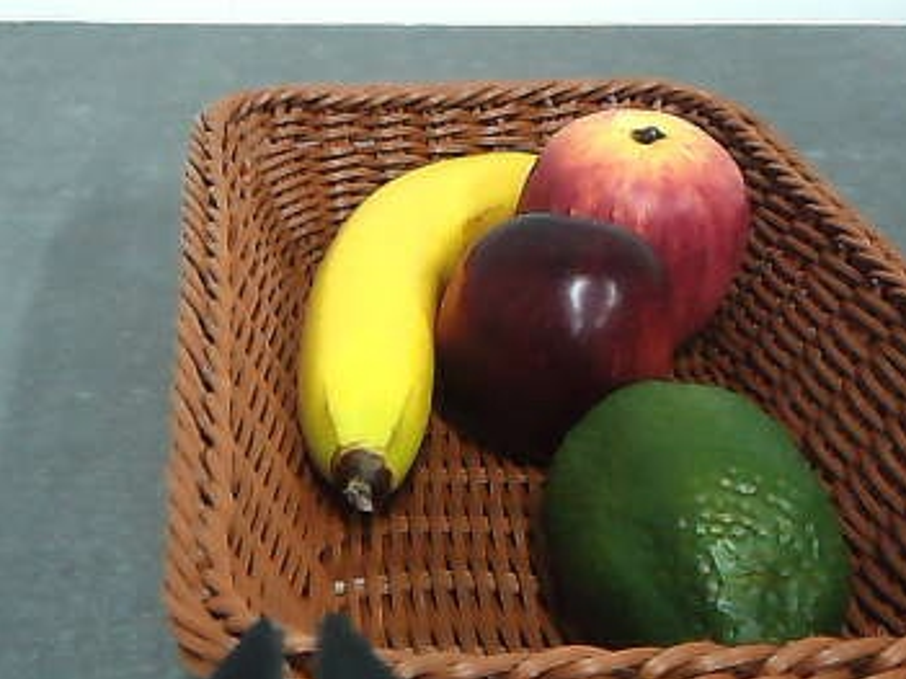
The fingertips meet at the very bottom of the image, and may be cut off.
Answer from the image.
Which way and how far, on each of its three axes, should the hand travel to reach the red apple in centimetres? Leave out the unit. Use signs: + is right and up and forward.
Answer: 9.7, 0.0, 22.7
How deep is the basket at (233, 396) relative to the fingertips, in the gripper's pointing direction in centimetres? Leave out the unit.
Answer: 13.8
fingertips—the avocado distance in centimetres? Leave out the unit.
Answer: 13.4
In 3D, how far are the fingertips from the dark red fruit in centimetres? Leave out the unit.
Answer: 19.3
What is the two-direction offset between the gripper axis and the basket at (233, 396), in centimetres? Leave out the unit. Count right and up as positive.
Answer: -1.6, -2.6
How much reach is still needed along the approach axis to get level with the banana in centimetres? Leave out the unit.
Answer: 19.9
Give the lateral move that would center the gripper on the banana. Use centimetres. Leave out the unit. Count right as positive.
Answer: 2.0
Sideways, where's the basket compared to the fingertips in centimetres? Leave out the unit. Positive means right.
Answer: -1.6
